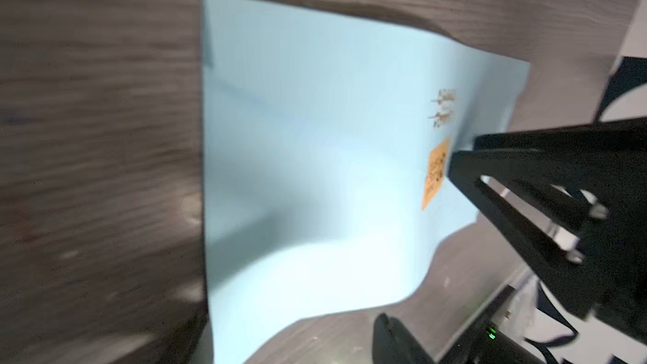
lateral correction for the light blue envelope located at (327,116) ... right
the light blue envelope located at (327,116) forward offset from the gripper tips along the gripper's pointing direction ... 1.2 in
